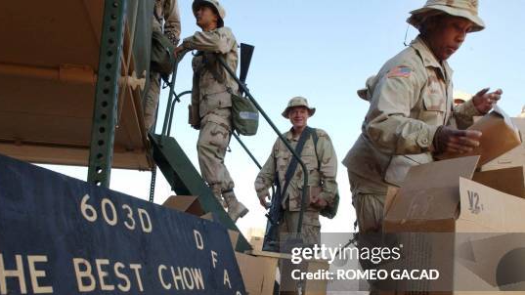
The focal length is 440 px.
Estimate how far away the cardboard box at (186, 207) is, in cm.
274.9
